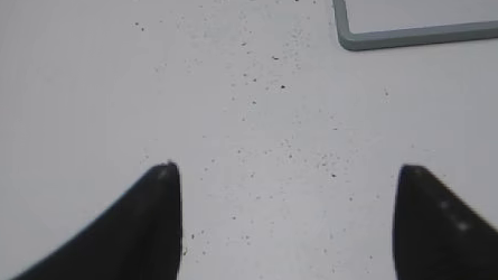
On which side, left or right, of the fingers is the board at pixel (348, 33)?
right

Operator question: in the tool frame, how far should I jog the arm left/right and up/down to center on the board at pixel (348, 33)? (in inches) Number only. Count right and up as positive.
[1.9, -2.0]

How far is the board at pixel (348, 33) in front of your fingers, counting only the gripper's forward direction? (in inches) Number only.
11.2

